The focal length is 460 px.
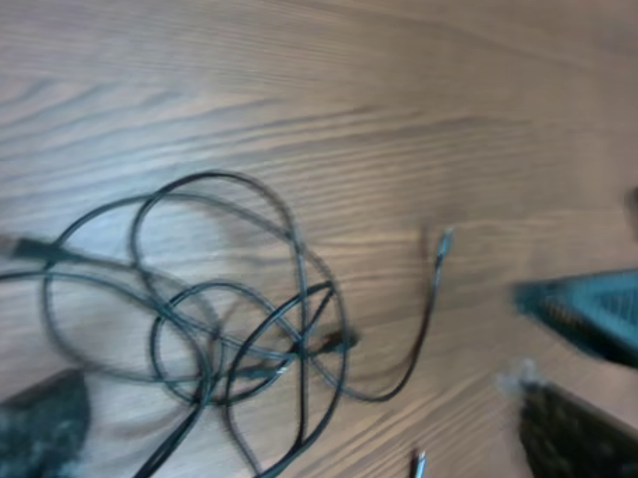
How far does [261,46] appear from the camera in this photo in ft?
1.21

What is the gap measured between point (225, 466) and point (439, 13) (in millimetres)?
486

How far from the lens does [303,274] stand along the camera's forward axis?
378 mm

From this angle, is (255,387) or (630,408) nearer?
(255,387)

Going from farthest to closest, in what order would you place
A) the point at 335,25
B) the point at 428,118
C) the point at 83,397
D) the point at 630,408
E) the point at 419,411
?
the point at 630,408, the point at 428,118, the point at 419,411, the point at 335,25, the point at 83,397

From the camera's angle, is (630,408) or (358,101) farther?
(630,408)

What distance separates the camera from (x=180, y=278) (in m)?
0.32

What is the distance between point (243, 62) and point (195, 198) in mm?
118

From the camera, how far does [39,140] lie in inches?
10.95

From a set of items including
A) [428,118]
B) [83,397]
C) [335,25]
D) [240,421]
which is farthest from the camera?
[428,118]

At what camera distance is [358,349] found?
0.40m

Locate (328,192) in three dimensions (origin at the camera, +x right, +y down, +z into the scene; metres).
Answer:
(0.008, -0.040, 0.397)

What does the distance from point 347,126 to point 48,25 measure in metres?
0.24

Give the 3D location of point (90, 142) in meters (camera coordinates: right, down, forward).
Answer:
(-0.150, -0.064, 0.294)

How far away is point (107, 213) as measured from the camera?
29.7cm

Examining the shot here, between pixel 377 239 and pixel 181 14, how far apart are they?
0.25m

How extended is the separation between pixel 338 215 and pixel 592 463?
33.6cm

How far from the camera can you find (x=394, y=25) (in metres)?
0.46

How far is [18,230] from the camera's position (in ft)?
0.88

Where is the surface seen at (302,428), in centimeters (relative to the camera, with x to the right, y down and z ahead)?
(-1.4, 15.3, 36.9)

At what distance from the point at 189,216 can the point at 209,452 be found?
0.17m

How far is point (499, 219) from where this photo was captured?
52.9 cm

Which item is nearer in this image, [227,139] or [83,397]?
[83,397]
